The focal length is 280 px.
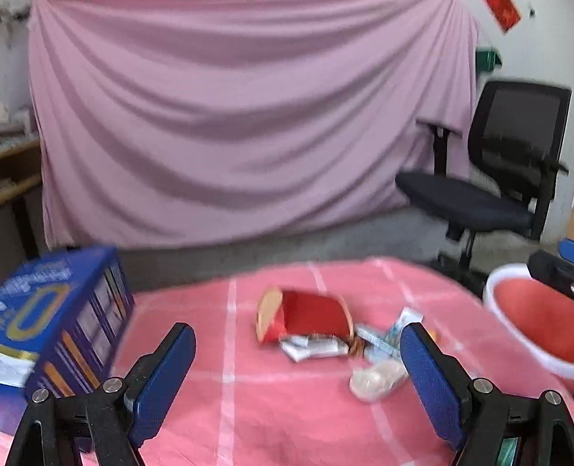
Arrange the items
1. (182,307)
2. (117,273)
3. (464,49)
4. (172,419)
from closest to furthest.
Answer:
1. (172,419)
2. (117,273)
3. (182,307)
4. (464,49)

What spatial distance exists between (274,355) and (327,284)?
12.8 centimetres

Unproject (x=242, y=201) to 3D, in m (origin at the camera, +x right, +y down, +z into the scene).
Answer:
(-0.156, -0.112, 0.986)

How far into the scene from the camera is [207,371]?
0.185 metres

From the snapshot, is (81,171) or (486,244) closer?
(81,171)

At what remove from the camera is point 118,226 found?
894mm

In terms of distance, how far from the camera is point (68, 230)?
83.1 centimetres

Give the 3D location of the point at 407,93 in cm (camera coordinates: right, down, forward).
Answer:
(46.6, -55.6, 94.4)

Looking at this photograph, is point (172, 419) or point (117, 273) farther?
point (117, 273)

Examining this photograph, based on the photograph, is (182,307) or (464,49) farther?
(464,49)

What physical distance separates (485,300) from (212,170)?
86.1 cm

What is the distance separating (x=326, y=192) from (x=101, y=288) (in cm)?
90.5

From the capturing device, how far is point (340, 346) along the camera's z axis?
20.9cm

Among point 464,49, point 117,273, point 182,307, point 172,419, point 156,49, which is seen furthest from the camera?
point 464,49

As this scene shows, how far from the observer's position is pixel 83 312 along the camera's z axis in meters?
0.159

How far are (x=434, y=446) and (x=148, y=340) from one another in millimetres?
232

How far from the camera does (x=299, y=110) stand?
91.7cm

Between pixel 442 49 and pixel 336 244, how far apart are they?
1.010 meters

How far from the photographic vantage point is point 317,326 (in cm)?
21.4

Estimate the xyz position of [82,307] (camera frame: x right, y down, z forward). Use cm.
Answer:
(-14.7, 5.0, 15.8)

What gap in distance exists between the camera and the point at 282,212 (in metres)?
1.027

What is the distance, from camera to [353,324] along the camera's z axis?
0.827ft

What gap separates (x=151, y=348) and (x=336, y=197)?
920mm
